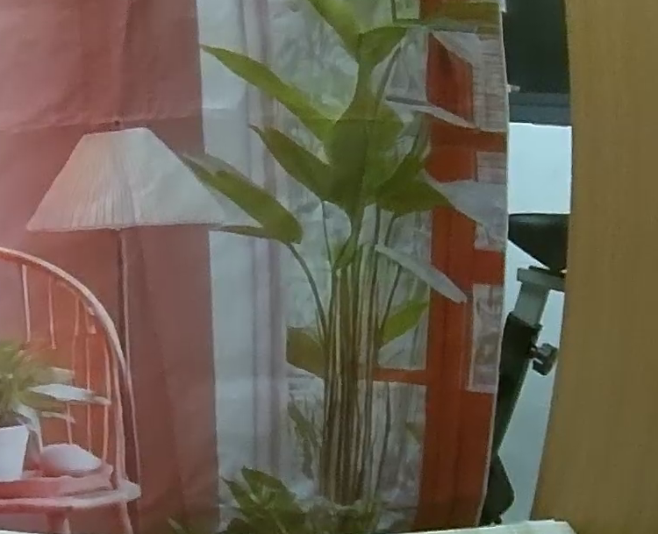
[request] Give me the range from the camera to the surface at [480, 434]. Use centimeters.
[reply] 88.3 cm
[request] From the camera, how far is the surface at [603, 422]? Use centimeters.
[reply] 66.7 cm
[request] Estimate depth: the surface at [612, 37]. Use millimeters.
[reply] 610 mm
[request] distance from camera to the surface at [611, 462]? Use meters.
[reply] 0.658 m
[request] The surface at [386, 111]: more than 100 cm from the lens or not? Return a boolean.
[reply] false
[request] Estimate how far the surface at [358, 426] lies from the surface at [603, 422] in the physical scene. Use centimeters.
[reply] 33.1 cm
